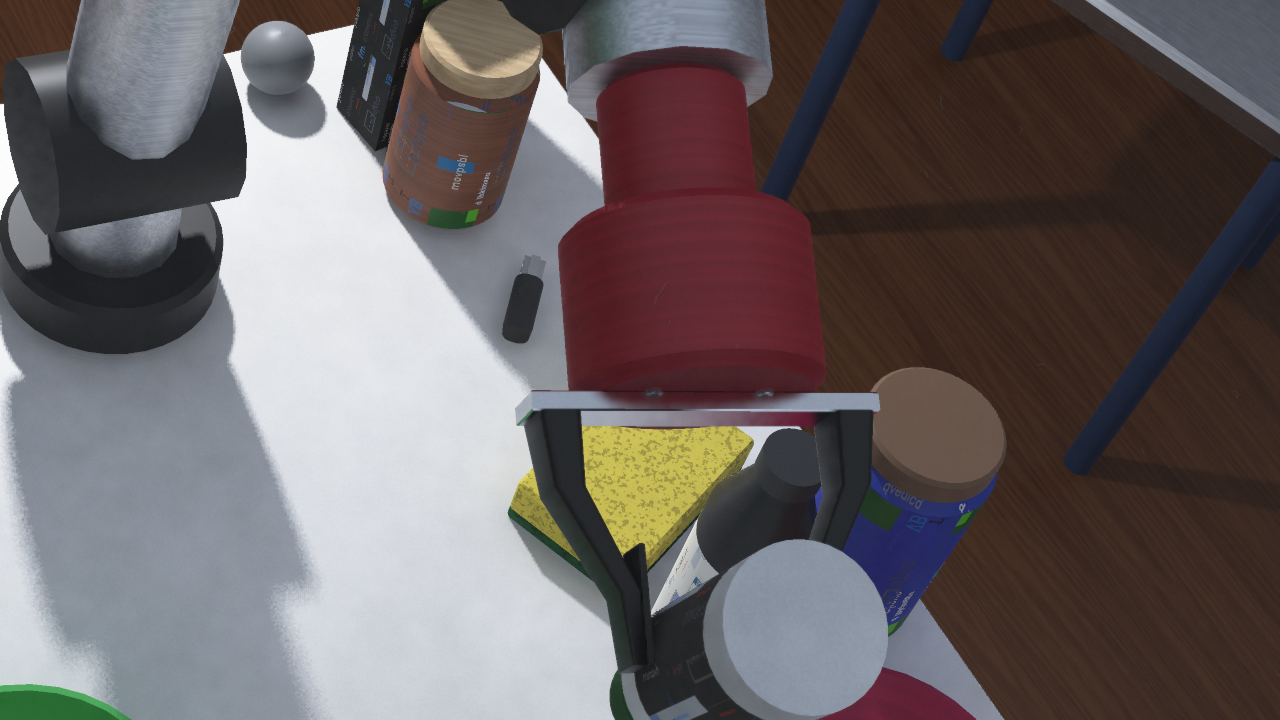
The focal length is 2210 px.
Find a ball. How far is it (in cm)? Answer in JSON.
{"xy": [277, 57], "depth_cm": 118.1}
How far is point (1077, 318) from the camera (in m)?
2.195
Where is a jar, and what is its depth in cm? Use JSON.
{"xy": [462, 113], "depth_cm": 110.8}
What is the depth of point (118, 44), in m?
0.921
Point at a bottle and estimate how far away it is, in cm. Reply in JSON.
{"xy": [763, 642], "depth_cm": 56.4}
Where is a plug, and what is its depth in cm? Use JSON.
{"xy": [524, 300], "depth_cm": 114.9}
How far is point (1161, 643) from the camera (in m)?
1.973
